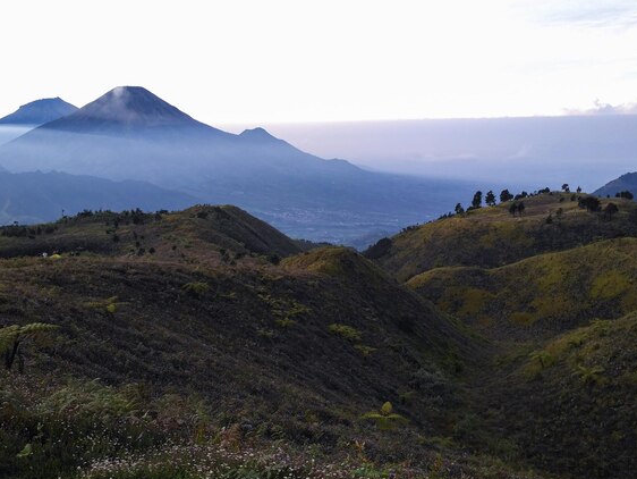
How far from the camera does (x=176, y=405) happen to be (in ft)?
39.0

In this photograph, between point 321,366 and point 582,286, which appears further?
point 582,286

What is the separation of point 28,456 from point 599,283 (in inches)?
2181

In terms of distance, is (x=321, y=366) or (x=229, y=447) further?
(x=321, y=366)

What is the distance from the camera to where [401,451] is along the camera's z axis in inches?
536

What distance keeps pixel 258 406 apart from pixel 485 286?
49.7 metres

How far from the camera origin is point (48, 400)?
8855mm

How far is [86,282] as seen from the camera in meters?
22.0

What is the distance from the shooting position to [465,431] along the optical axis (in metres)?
21.8

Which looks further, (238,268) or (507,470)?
(238,268)

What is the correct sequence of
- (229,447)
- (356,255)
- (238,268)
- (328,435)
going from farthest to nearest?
(356,255) → (238,268) → (328,435) → (229,447)

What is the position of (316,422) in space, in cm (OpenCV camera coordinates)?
(-5, 554, 1442)

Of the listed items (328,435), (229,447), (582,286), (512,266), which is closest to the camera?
(229,447)

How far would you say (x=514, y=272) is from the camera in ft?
197

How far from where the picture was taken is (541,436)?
69.3ft

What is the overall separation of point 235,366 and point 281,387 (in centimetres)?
201

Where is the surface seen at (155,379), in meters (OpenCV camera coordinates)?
(-5.00, 4.31, 14.67)

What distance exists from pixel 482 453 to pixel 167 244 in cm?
4262

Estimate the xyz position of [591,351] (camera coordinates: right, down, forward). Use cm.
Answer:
(1490, 612, 2616)

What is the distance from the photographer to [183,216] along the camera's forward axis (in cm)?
7172

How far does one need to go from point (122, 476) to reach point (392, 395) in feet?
62.9

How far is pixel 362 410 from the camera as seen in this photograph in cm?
1966

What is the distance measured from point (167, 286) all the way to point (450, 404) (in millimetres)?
16170
